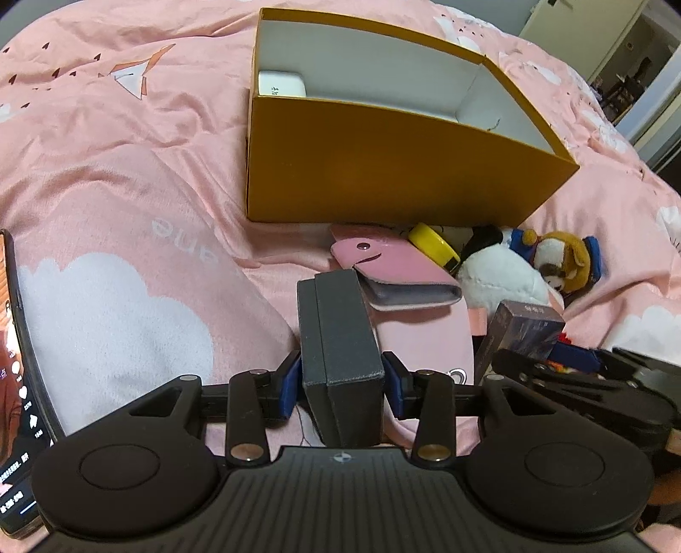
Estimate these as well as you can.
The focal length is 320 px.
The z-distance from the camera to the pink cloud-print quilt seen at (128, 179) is 0.147 m.
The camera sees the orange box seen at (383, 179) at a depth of 0.214 m.
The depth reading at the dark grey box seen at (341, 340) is 0.128 m.
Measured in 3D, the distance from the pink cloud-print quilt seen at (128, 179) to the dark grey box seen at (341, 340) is 0.150 m.
